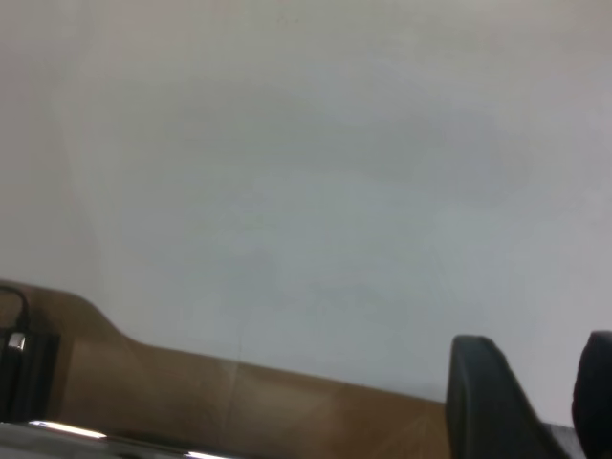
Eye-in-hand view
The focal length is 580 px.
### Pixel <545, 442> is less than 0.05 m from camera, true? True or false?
false

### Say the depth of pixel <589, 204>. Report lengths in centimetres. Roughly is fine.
42 cm

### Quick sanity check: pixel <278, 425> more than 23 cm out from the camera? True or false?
true

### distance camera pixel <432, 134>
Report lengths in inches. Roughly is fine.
17 in

